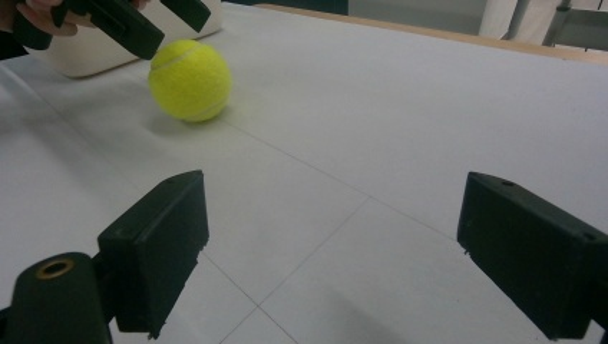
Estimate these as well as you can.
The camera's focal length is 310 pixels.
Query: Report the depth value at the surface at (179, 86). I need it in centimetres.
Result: about 23.8 cm
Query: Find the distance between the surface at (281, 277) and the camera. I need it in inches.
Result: about 6.1 in
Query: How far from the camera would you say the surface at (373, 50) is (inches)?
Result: about 15.1 in
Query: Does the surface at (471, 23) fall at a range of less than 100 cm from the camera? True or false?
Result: false
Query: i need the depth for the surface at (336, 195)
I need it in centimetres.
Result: about 19.8 cm
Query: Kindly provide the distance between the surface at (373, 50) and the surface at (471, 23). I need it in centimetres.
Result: about 144.0 cm
